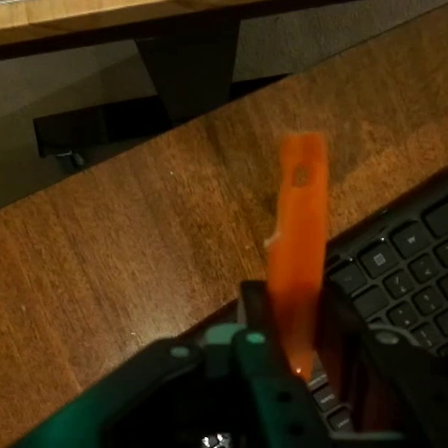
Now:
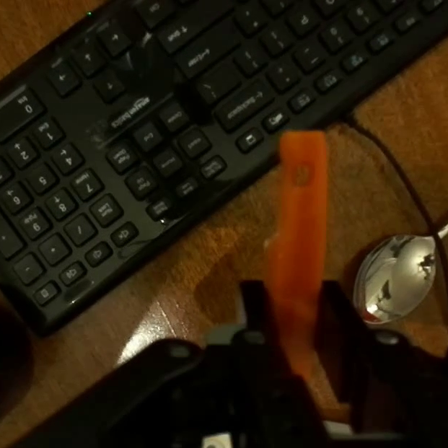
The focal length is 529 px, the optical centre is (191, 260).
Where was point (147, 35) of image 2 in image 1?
hidden
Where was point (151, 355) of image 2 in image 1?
on the gripper
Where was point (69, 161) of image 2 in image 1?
hidden
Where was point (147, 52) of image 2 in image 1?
hidden
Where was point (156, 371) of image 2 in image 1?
on the gripper
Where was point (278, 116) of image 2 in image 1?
hidden
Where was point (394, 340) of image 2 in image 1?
on the gripper
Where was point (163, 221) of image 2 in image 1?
out of view
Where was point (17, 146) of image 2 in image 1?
hidden
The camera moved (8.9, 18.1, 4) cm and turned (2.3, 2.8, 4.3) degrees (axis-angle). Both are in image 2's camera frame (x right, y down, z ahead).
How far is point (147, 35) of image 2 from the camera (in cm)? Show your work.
Same point in image 1: hidden, so can't triangulate
Depth by eye ≈ 31.1 cm
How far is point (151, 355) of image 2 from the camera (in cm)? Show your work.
Same point in image 1: it moves with the camera, so can't triangulate
Depth by eye ≈ 11.8 cm
